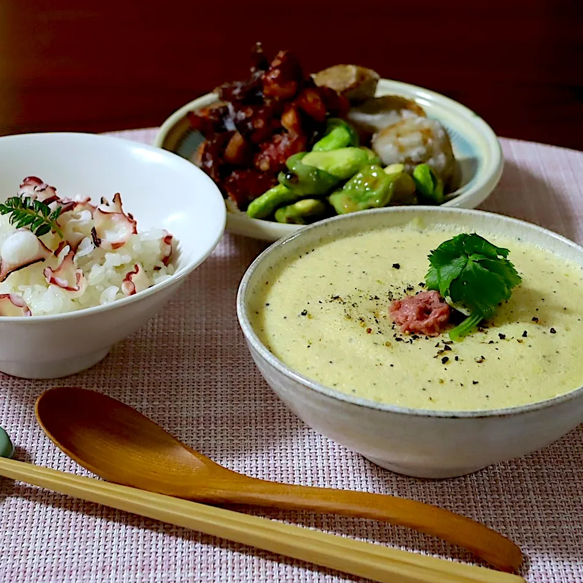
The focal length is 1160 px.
width of the mitsuba leaf garnish seen at (472,278)?
A: 3 cm B: 2 cm
-> A
How long does the wooden spoon seen at (211,482) measure from end to end?
A: 18 cm B: 6 cm C: 11 cm D: 4 cm
-> A
What's the range from the camera to the octopus slice seen at (112,224)?
A: 50 cm B: 141 cm C: 84 cm D: 236 cm
-> A
Let me know the length of the serving plate seen at (435,106).
A: 6 cm B: 10 cm C: 18 cm
-> C
